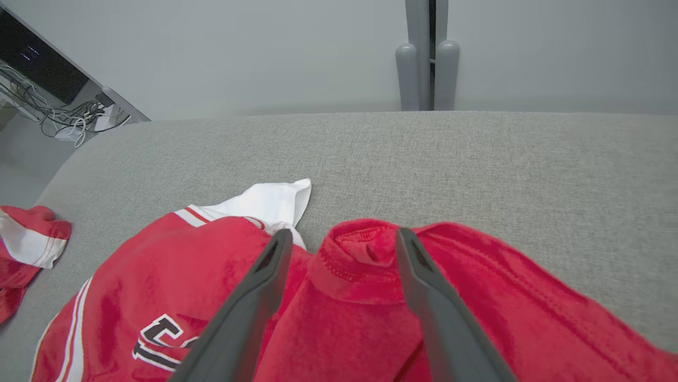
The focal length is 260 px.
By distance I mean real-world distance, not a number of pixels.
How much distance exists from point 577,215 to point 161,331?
26.0cm

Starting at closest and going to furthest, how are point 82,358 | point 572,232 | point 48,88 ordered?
point 572,232 → point 82,358 → point 48,88

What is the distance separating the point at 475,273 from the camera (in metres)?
0.134

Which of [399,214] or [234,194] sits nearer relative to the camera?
[399,214]

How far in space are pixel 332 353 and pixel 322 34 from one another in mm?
544

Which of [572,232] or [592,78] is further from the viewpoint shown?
[592,78]

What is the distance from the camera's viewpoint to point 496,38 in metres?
0.408

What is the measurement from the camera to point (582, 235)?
0.149 meters

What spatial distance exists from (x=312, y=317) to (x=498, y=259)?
0.325 ft

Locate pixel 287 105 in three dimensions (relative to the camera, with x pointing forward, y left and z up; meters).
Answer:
(0.696, 0.137, 0.285)

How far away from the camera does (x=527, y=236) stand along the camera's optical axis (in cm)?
15.6

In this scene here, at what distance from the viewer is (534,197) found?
6.62 inches

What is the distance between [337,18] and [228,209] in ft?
1.401

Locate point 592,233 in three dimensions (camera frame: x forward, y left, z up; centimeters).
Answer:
(14.8, -14.8, -1.2)

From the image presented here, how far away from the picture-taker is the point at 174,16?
1.765 feet

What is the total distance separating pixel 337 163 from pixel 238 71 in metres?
0.559

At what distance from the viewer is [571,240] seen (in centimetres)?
14.9

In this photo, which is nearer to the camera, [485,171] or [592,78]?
[485,171]

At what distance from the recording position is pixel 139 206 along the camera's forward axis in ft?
0.913

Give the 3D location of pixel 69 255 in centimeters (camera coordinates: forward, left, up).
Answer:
(27.6, 29.5, -4.7)

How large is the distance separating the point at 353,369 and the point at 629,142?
0.770ft

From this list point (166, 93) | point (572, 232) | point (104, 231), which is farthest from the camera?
point (166, 93)

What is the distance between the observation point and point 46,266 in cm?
27.3
